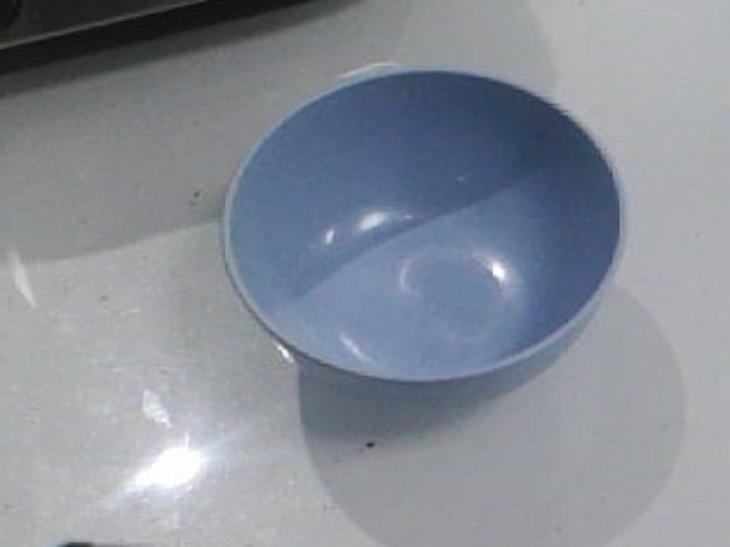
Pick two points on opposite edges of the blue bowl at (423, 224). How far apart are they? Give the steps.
Physical size ≈ 13.1 cm
Opposite edges: (224, 226), (620, 226)
Apparent size = 620 - 224 = 396 px
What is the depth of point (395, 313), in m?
0.42
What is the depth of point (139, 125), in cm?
48.1
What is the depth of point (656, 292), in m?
0.43
